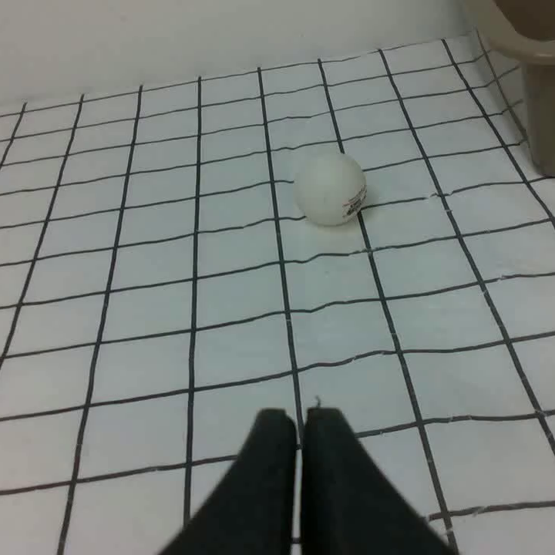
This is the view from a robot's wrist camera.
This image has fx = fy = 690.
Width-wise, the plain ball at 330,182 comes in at 0.039 meters.
